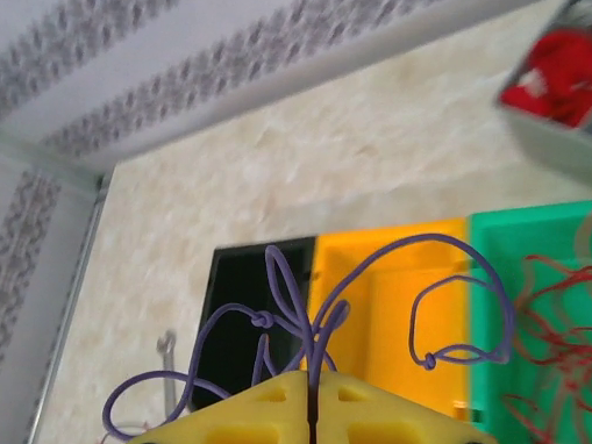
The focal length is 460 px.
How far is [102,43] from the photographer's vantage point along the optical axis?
0.56 meters

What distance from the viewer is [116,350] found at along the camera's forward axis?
0.61 meters

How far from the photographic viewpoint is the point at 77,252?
85.0 centimetres

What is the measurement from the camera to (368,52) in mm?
516

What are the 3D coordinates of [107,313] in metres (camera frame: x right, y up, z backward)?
(-0.269, -0.131, -0.660)

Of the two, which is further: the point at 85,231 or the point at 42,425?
the point at 85,231

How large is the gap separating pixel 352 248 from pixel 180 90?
38.9cm

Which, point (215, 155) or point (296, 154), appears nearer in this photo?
point (296, 154)

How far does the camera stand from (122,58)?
57.9cm

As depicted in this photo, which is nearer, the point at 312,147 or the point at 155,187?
the point at 312,147

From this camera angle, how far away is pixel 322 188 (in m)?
0.49

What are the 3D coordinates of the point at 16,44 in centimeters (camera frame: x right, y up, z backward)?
(-34.9, 22.2, -57.7)

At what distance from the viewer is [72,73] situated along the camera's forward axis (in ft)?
2.02

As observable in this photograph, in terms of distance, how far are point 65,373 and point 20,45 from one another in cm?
45.1

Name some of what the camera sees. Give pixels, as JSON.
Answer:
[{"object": "curly blue wire", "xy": [427, 237]}]

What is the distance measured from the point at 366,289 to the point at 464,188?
122 millimetres

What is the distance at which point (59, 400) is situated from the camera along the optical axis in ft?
2.13

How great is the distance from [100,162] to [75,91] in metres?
0.20
